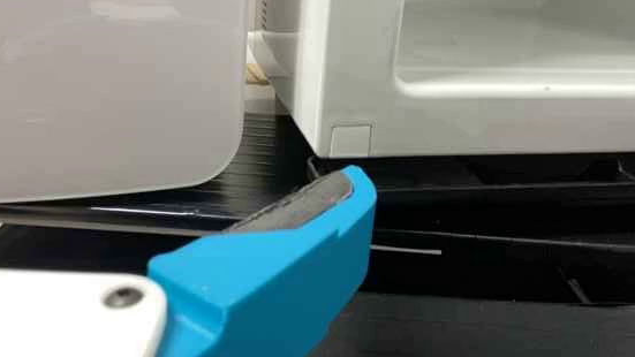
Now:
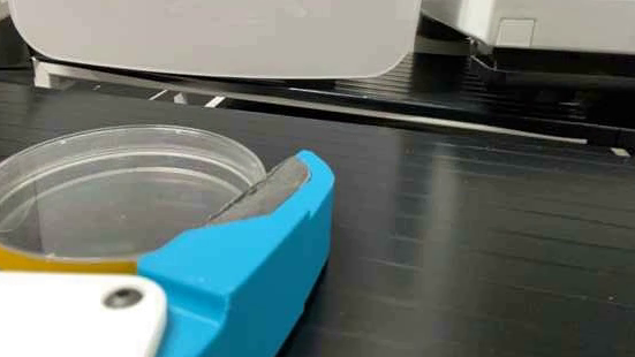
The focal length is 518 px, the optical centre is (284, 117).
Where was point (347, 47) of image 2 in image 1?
[160, 157]
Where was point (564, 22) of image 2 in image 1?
[403, 126]
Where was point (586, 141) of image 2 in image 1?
[438, 252]
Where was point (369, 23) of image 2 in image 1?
[182, 128]
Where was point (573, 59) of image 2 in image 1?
[417, 163]
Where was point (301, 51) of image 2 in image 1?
[100, 165]
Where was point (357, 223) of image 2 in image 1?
out of view
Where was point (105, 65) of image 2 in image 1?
out of view
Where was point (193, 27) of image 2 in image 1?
out of view
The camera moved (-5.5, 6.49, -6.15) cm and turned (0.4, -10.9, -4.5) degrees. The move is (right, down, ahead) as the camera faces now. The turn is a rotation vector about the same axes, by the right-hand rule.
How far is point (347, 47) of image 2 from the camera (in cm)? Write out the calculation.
Same point in image 1: (160, 157)
Lens distortion: small
Without the rotation = (160, 157) rotated by (-0.4, 10.9, 4.5) degrees = (258, 154)
Shift in y = 154 - 47 = 107 px
Pixels from centre = 154 - 117 = 37 px
Depth = (focal length × move down - pixels from centre × move ahead) / shift = (518 × 6.49 - 37 × (-6.15)) / 107 = (3361.82 - (-227.55)) / 107 = 3589.37 / 107 = 33.5 cm
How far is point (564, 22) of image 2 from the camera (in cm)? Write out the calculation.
Same point in image 1: (403, 126)
Lens distortion: small
Without the rotation = (403, 126) rotated by (-0.4, 10.9, 4.5) degrees = (511, 144)
Shift in y = 144 - 22 = 122 px
Pixels from centre = 144 - 117 = 27 px
Depth = (focal length × move down - pixels from centre × move ahead) / shift = (518 × 6.49 - 27 × (-6.15)) / 122 = (3361.82 - (-166.05)) / 122 = 3527.87 / 122 = 28.9 cm
